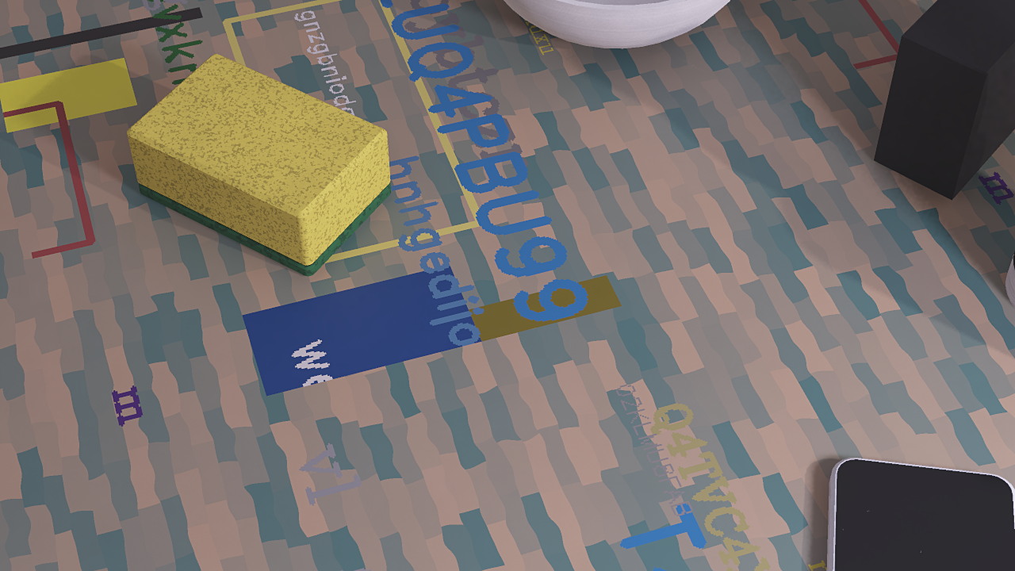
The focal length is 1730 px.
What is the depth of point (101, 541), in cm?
64.9
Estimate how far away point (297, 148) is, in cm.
73.3
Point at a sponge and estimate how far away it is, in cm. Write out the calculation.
Position in the image: (262, 162)
Edges: (154, 107), (369, 215)
Size in the image = sqrt((369 - 154)^2 + (215 - 107)^2) = 241 px
True size: about 10.4 cm
Distance from the camera = focal length * true size / size in the image = 1730 * 10.4 / 241 = 74.7 cm
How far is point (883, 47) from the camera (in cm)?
83.5
